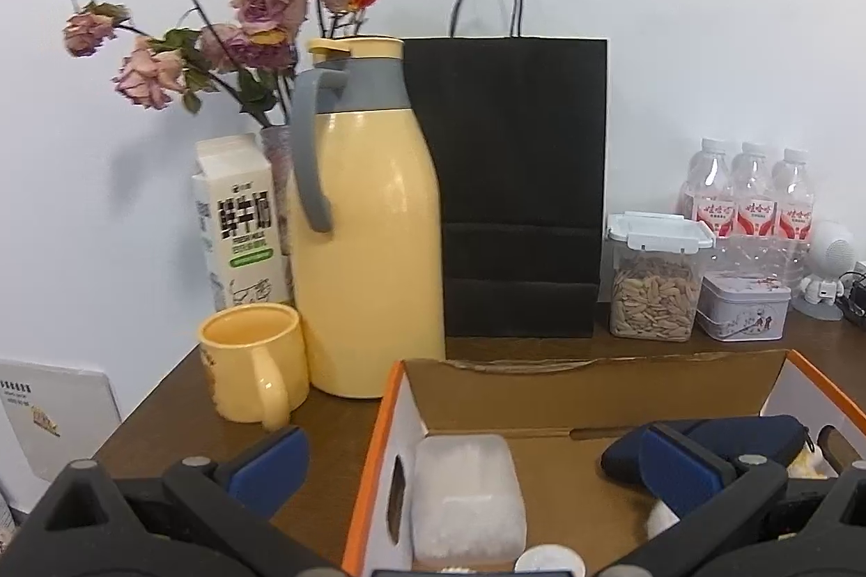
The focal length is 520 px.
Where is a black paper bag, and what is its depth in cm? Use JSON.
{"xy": [511, 113], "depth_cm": 51.5}
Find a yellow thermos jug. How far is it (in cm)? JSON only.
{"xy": [364, 192], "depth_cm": 40.1}
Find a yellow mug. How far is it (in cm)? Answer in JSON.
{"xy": [252, 378], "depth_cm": 39.4}
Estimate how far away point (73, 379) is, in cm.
78.1
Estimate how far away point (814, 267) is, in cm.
62.3
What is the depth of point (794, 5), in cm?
53.4
